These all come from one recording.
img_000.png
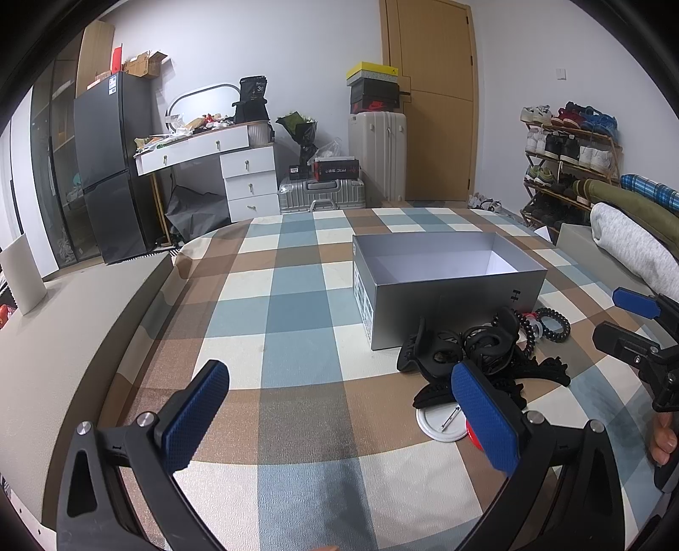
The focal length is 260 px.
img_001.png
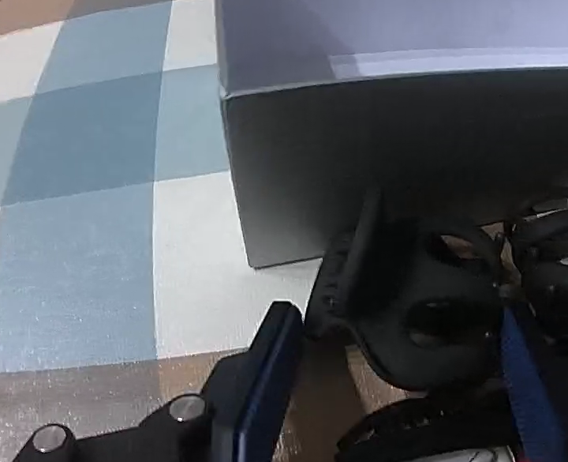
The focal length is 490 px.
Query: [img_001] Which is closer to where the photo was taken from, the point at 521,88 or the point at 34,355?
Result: The point at 521,88.
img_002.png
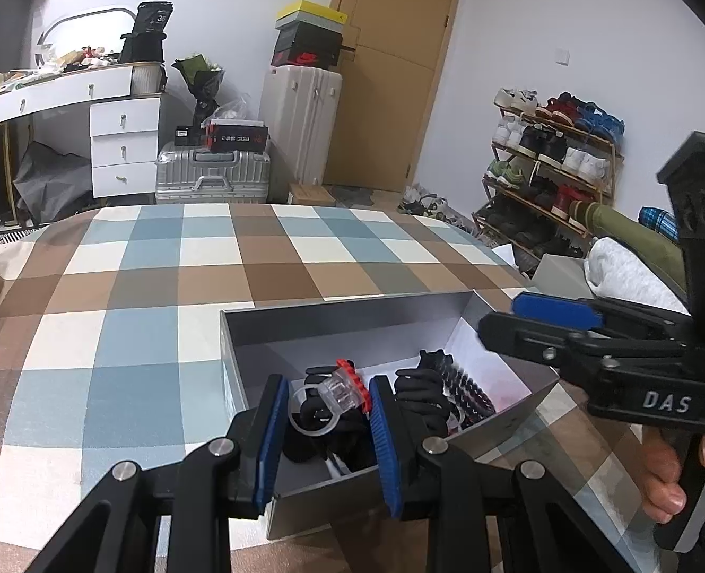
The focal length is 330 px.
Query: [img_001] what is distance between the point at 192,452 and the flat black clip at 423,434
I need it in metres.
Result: 0.05 metres.
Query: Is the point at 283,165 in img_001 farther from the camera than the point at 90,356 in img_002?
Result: No.
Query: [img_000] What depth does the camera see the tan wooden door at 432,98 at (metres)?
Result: 1.65 metres.
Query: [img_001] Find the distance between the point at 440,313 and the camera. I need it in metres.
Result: 0.11 metres.
